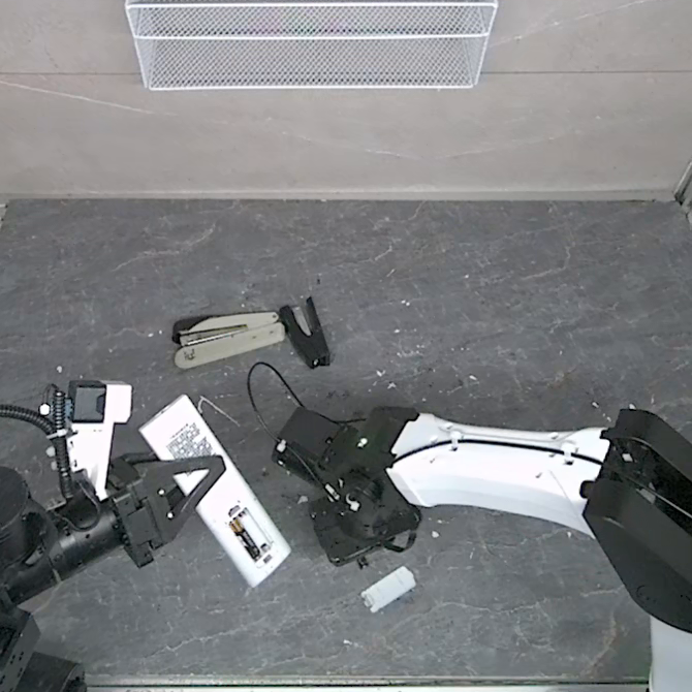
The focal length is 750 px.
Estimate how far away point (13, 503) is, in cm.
52.6
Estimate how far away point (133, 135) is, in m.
1.166
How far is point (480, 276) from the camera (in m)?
1.133
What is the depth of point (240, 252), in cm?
116.1
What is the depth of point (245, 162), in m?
1.205
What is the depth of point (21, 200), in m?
1.227
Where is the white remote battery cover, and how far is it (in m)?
(391, 587), 0.846 m
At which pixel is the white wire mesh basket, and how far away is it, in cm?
(191, 30), 89.8 cm
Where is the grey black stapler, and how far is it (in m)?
(202, 338), 1.030 m
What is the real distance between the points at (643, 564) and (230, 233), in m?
0.819
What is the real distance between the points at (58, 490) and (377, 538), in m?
0.334
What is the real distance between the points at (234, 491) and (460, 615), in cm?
33.9
